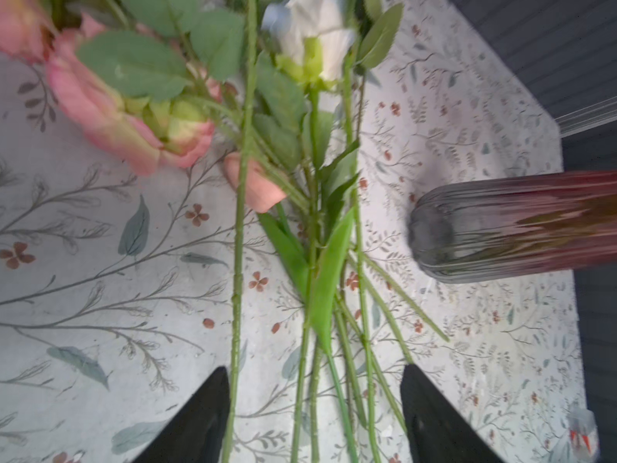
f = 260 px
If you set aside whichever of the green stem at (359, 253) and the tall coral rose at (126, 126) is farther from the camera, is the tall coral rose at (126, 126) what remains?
yes
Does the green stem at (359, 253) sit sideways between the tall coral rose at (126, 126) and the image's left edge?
no
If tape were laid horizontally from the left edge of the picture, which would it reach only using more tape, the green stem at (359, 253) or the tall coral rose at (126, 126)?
the green stem
